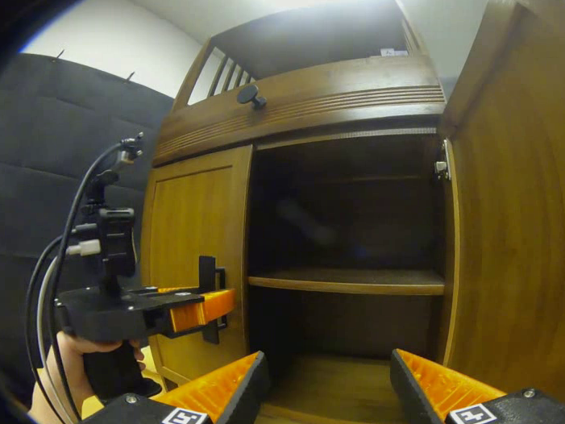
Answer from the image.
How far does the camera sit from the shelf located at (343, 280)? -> Looks like 0.285 metres.
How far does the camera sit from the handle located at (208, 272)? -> Looks like 0.330 metres.
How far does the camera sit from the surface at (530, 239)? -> Looks like 0.089 metres.
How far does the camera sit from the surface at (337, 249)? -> Looks like 0.620 metres.
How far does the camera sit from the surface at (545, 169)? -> Looks like 0.074 metres.
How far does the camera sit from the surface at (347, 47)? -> Looks like 0.649 metres.
